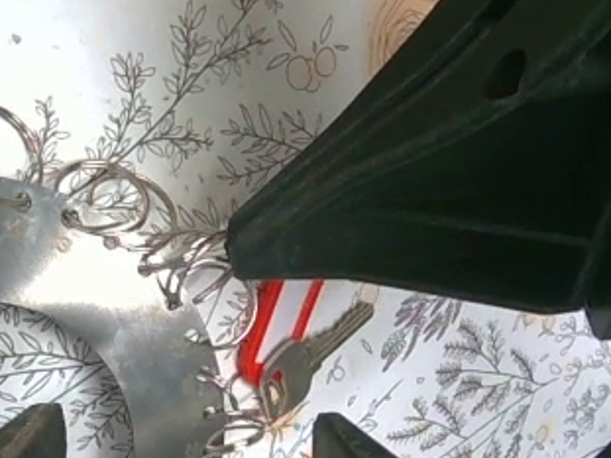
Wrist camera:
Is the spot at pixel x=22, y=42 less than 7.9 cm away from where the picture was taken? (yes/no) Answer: No
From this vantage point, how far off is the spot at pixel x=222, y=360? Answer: Around 22.0 cm
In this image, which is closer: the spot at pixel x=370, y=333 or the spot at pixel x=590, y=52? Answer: The spot at pixel x=590, y=52
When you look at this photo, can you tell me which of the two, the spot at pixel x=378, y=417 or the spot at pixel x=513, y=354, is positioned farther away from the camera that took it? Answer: The spot at pixel x=513, y=354
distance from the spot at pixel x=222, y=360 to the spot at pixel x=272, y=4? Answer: Around 9.8 cm
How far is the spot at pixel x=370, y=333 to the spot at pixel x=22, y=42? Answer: Around 14.9 cm
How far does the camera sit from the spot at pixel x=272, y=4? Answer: Around 21.5 cm
